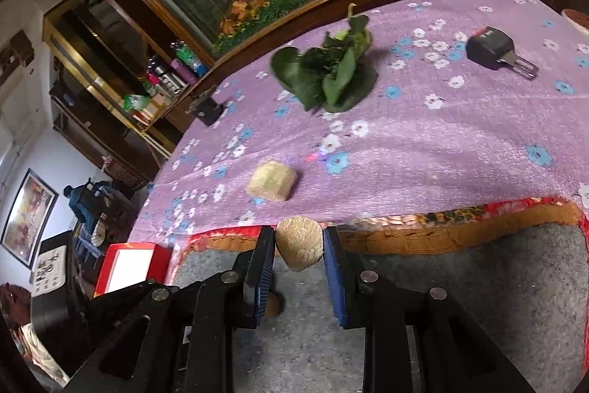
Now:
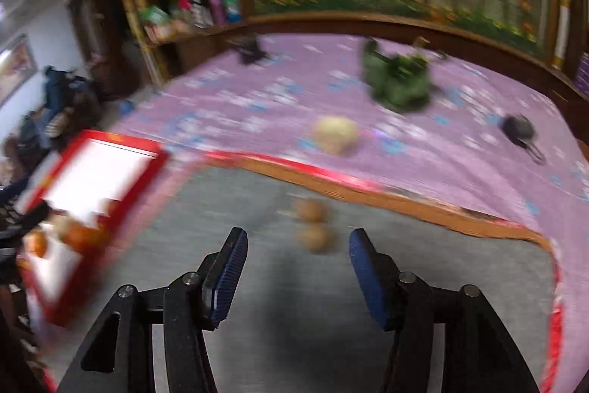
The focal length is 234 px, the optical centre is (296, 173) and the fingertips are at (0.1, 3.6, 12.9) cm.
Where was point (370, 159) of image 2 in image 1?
[315, 191]
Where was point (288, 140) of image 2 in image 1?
[240, 201]
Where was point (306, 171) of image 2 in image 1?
[252, 234]
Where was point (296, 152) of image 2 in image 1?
[246, 213]
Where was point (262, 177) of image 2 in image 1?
[223, 252]
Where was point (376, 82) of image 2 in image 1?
[301, 92]
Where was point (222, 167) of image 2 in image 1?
[197, 250]
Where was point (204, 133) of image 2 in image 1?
[186, 216]
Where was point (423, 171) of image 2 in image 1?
[374, 180]
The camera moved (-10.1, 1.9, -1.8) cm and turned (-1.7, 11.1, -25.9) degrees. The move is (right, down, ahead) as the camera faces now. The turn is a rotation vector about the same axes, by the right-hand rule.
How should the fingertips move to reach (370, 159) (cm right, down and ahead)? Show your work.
Match in image 1: (315, 191)
Lens distortion: small
With the camera's turn undone = (315, 191) rotated by (1.7, -11.1, 25.9) degrees = (263, 181)
Disparity in x = 263 − 370 = -107 px
Pixels from centre = 263 − 296 = -33 px
Depth = (focal length × move right − pixels from centre × move ahead) / disparity = (234 × (-10.1) − (-33) × (-1.8)) / (-107) = (-2363.4 − 59.4) / (-107) = -2422.8 / (-107) = 22.6 cm
Right of the camera ≈ 7.4 cm
Down from the camera ≈ -1.4 cm
Offset = (right, down, depth) − fingertips = (7.4, -1.4, 22.6) − (0.1, 3.6, 12.9) = (7.3, -5.0, 9.7) cm
Between the fingers? no
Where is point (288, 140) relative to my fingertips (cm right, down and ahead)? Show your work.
Match in image 1: (240, 201)
Lens distortion: small
With the camera's turn undone = (240, 201) rotated by (1.7, -11.1, 25.9) degrees = (185, 156)
Disparity in x = 185 − 288 = -103 px
Pixels from centre = 185 − 296 = -111 px
Depth = (focal length × move right − pixels from centre × move ahead) / disparity = (234 × (-10.1) − (-111) × (-1.8)) / (-103) = (-2363.4 − 199.8) / (-103) = -2563.2 / (-103) = 24.9 cm
Right of the camera = (x − centre x) × depth / focal length = (288 − 296) × 24.9 / 234 = -0.9 cm
Down from the camera = (y − centre y) × depth / focal length = (140 − 173) × 24.9 / 234 = -3.5 cm
Offset = (right, down, depth) − fingertips = (-0.9, -3.5, 24.9) − (0.1, 3.6, 12.9) = (-1.0, -7.1, 12.0) cm
Between the fingers? no
